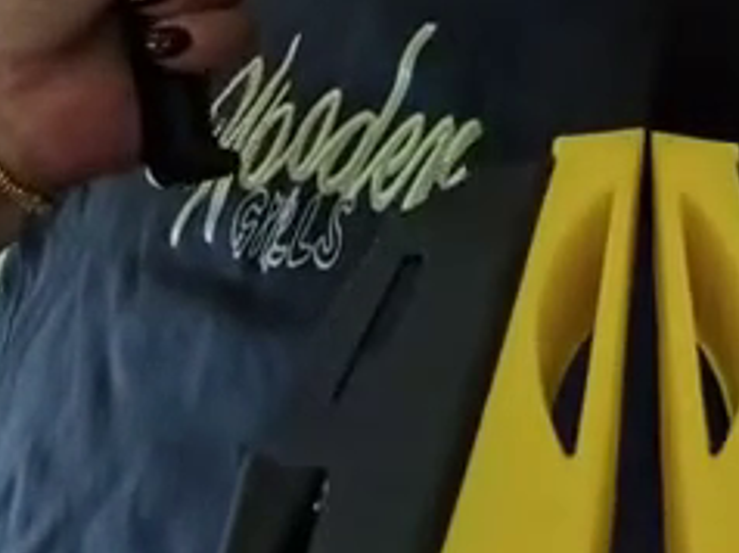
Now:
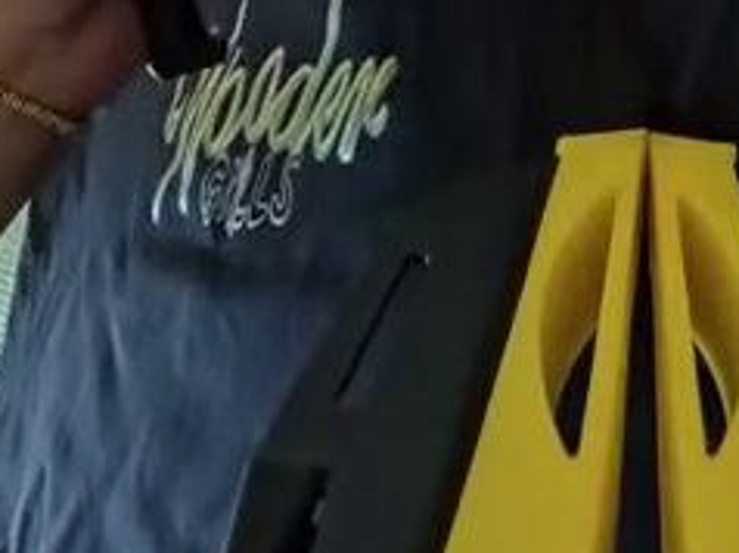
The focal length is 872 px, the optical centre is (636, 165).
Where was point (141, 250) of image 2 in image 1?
[154, 271]
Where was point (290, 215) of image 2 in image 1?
[338, 260]
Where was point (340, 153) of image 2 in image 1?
[403, 204]
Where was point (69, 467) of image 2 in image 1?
[46, 482]
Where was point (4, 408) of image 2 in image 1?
out of view
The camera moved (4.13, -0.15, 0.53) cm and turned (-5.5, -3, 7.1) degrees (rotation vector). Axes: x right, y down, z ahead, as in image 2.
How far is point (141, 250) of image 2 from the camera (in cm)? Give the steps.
In image 1: (154, 271)
Lens distortion: too large to triangulate
Depth by eye ~ 40.4 cm
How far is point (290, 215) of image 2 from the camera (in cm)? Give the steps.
In image 1: (338, 260)
Lens distortion: too large to triangulate
Depth by eye ~ 32.1 cm
